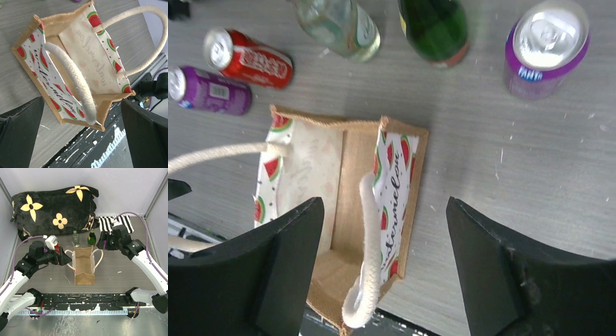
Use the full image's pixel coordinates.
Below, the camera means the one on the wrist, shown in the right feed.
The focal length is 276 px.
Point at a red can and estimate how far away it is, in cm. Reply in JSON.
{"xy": [248, 60], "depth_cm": 37.6}
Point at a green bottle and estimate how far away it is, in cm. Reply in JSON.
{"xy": [437, 27], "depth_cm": 26.7}
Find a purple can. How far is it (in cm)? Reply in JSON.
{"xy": [546, 45], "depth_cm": 22.5}
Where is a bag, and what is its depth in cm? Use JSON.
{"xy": [343, 168], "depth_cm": 42.3}
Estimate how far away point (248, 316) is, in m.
0.074
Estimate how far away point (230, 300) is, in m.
0.065
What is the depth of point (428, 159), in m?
0.382
